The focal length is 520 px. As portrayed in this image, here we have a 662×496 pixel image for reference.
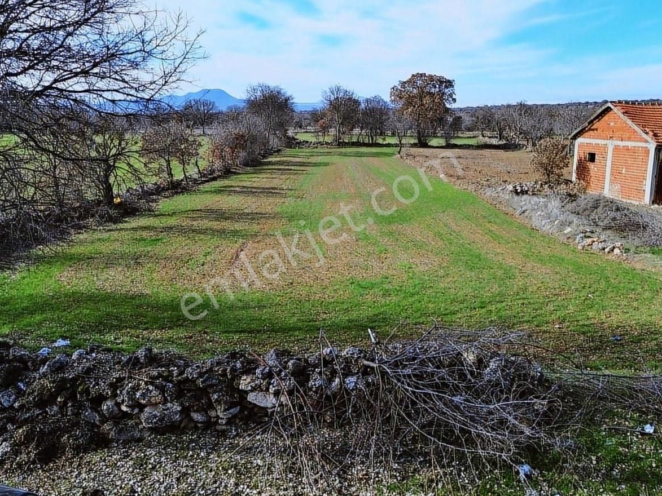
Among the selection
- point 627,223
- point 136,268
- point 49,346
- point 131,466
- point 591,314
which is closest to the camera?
point 131,466

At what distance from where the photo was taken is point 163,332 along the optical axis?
7.86 m

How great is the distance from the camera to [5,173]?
5059mm

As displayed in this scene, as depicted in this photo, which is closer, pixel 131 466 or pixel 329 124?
pixel 131 466

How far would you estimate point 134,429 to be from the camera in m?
3.99

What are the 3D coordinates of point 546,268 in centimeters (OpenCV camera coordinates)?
(473, 45, 1150)

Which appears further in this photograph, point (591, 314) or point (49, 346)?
point (591, 314)

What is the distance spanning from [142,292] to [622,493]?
852 cm

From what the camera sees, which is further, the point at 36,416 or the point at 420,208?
the point at 420,208

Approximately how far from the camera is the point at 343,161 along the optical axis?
131 feet

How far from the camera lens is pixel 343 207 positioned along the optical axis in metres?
20.0

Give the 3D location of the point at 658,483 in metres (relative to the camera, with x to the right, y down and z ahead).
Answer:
(2.15, 1.55, 3.45)

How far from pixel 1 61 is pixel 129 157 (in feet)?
5.45

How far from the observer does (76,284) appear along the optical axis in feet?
34.0

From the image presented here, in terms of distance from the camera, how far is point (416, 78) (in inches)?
2307

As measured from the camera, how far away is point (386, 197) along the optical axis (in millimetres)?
22439

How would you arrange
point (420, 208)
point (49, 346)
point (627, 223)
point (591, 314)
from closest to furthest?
point (49, 346), point (591, 314), point (627, 223), point (420, 208)

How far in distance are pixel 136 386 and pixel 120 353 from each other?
1.93m

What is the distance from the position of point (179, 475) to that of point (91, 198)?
461 cm

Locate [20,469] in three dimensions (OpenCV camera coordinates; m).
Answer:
(-2.17, 1.55, 3.64)

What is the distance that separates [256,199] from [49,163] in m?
16.1

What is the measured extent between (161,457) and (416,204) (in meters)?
17.4

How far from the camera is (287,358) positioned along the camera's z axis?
4310mm
